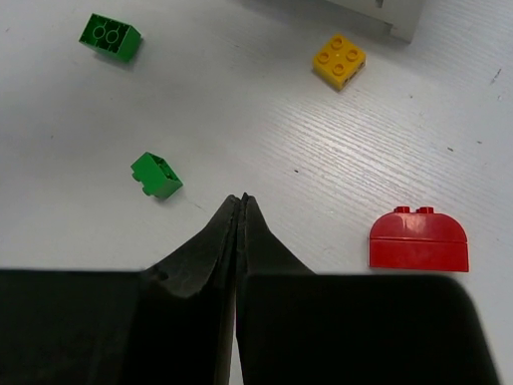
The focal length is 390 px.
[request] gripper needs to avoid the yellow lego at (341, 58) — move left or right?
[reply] left
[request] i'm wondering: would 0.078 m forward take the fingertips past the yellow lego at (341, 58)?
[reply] No
